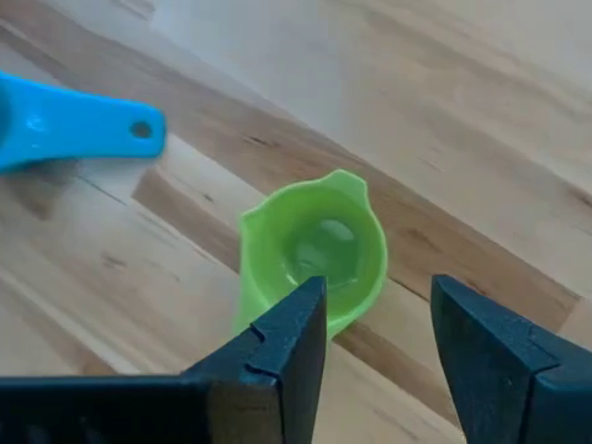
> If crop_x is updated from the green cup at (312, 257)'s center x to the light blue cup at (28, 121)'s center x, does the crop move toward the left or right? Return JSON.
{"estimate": "left"}
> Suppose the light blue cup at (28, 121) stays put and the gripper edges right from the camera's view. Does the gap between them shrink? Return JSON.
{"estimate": "no"}
